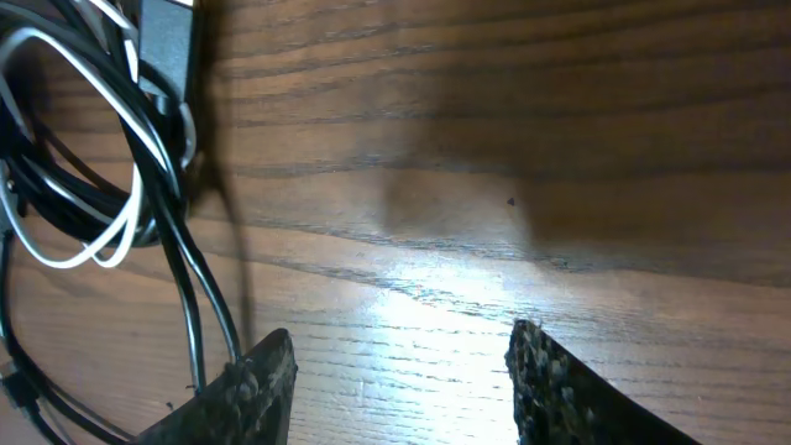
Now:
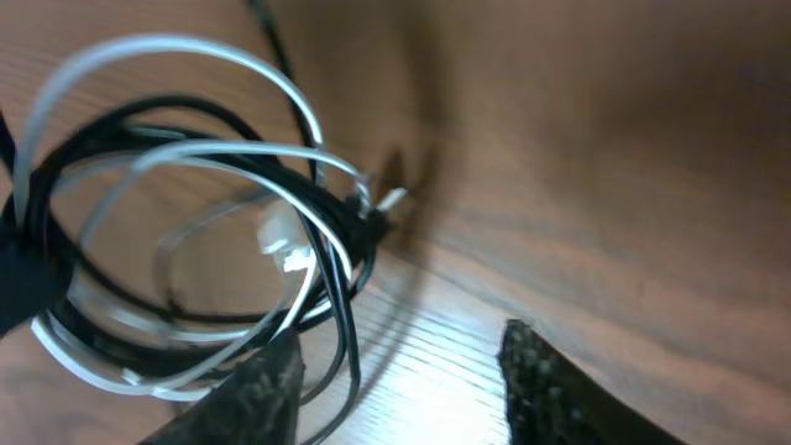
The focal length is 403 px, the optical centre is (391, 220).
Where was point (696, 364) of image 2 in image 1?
[609, 271]
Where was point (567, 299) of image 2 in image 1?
[424, 239]
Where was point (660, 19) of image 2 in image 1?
out of view
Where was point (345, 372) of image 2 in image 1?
hidden
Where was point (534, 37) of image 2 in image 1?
out of view
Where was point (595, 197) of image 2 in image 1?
[408, 79]
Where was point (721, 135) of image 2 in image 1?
out of view
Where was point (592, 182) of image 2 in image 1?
[397, 58]
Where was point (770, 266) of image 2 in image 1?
[670, 98]
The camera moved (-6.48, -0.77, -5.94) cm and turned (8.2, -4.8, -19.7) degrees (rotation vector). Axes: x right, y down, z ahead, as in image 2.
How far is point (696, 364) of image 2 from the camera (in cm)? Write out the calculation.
Match in image 1: (609, 271)
Lens distortion: small
Corrected for the turn = (609, 271) rotated by (-8.2, 4.8, 19.7) degrees = (621, 419)
Parallax in x = 621 − 696 = -75 px
Pixels from centre = 621 − 391 = 230 px
Depth = (focal length × move right − pixels from centre × move ahead) / parallax = (403 × (-6.48) − 230 × (-5.94)) / (-75) = (-2611.44 − (-1366.2)) / (-75) = -1245.24 / (-75) = 16.6 cm
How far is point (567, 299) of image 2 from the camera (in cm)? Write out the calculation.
Match in image 1: (424, 239)
Lens distortion: small
Corrected for the turn = (424, 239) rotated by (-8.2, 4.8, 19.7) degrees = (440, 313)
Parallax in x = 440 − 567 = -127 px
Pixels from centre = 440 − 391 = 49 px
Depth = (focal length × move right − pixels from centre × move ahead) / parallax = (403 × (-6.48) − 49 × (-5.94)) / (-127) = (-2611.44 − (-291.06)) / (-127) = -2320.38 / (-127) = 18.3 cm
